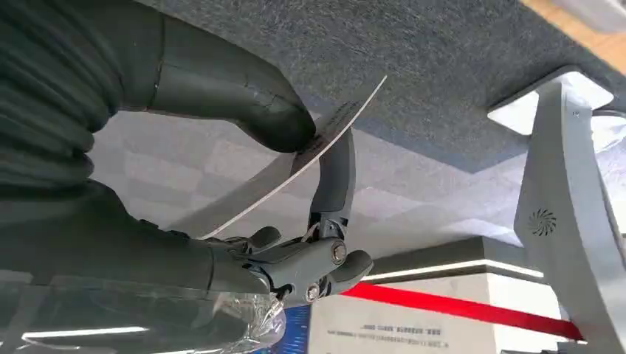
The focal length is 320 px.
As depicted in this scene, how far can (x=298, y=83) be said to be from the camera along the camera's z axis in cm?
131.4

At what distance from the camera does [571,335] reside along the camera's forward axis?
0.918m

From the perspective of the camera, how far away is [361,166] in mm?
1944
